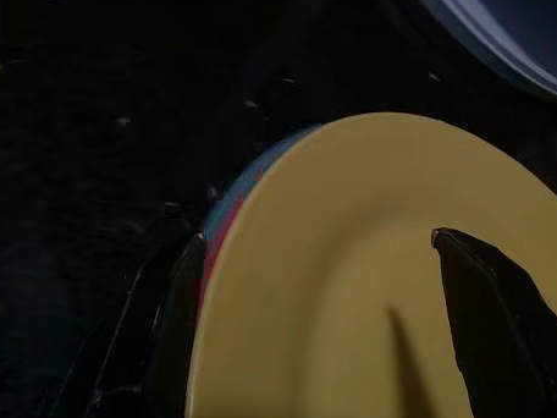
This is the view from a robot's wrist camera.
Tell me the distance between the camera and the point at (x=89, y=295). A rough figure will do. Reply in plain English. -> That's 126 mm.
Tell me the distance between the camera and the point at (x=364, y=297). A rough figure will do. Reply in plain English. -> Maybe 144 mm.
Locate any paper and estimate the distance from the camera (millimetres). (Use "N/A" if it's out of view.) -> N/A
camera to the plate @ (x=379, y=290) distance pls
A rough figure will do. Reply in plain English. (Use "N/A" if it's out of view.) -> Its depth is about 148 mm.
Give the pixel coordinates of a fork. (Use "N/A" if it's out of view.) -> N/A
